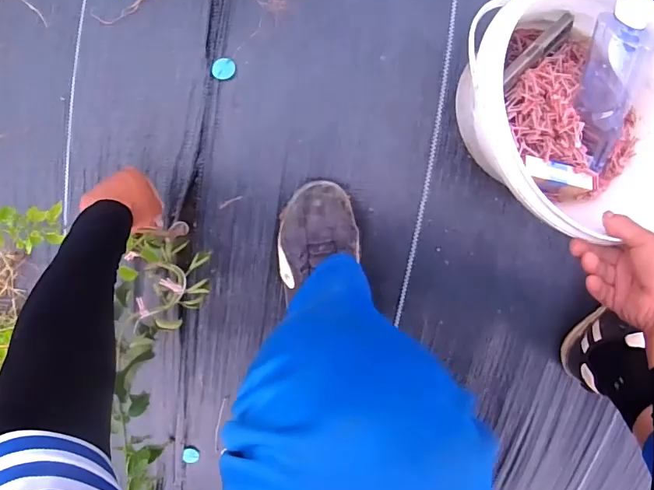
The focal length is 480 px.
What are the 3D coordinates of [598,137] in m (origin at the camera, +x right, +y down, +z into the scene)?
(0.299, -0.131, 0.461)

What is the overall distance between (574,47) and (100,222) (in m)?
0.547

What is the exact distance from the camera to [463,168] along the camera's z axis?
609 mm

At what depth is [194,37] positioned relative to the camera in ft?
1.872

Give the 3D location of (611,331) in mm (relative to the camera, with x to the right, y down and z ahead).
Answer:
(372, 95, 536)

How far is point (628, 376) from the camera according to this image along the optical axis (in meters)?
0.494

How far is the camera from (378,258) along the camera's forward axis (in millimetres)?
640

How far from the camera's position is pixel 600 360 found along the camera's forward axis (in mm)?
541

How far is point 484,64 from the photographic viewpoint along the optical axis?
1.255 ft

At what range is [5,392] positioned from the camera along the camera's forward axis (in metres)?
0.244

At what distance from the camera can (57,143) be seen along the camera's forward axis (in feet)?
1.924

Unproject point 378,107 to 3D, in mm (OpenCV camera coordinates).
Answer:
(68, -180, 605)

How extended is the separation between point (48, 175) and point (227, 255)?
11.48 inches

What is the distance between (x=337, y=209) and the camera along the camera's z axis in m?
0.589
